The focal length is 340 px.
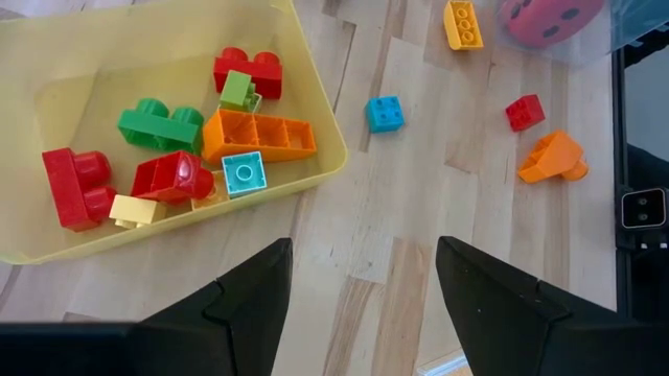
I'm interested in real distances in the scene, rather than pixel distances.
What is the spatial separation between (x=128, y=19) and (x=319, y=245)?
0.878 feet

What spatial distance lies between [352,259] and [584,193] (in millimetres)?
306

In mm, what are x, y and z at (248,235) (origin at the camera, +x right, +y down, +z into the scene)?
(-84, 42, 318)

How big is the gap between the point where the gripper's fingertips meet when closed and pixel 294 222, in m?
0.227

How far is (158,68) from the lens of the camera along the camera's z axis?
33.9cm

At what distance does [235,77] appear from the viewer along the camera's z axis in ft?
0.963

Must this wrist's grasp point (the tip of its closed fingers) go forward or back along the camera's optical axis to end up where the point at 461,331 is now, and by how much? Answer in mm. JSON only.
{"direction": "back", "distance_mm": 18}

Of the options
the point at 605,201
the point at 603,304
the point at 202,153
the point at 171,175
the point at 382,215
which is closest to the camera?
the point at 171,175

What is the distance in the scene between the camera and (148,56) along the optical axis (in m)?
0.337

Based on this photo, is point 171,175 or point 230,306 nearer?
point 230,306

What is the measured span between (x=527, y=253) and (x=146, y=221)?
0.384 meters

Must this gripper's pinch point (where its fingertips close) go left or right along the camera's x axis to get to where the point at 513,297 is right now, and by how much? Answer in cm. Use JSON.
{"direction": "right", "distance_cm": 2.6}

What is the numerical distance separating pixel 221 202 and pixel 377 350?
199 millimetres

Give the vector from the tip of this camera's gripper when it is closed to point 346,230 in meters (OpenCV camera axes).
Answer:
(-0.001, 0.020, 0.230)

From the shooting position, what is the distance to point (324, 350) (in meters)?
0.308

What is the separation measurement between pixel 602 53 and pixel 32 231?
0.646 m

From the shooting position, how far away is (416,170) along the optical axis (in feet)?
1.218

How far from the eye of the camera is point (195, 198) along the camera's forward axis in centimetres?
28.1

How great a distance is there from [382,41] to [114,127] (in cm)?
30.2

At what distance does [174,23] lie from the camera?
1.050 feet

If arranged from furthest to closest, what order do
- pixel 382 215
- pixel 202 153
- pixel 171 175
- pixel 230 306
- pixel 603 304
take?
pixel 603 304 → pixel 382 215 → pixel 202 153 → pixel 171 175 → pixel 230 306

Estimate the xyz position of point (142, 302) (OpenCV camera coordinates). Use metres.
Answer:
(-0.167, 0.095, 0.287)

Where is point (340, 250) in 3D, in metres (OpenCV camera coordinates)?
(0.003, 0.058, 0.333)

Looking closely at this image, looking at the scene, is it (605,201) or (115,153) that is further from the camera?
(605,201)

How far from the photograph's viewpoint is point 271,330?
82 mm

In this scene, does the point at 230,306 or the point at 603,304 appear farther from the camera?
the point at 603,304

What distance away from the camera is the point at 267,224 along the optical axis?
1.064 feet
